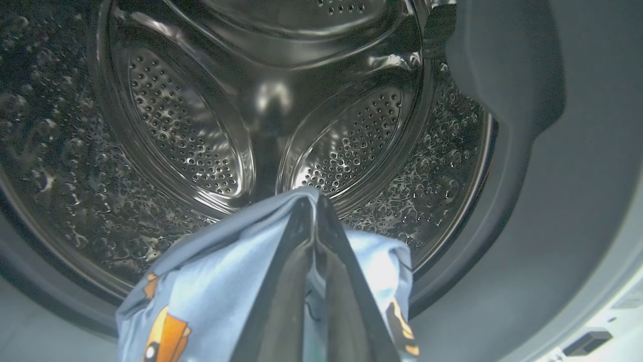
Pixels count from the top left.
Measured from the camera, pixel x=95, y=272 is 8.7 inches away.
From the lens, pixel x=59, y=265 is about 7.6 inches away.
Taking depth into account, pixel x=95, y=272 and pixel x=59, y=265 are 1.3 inches apart.
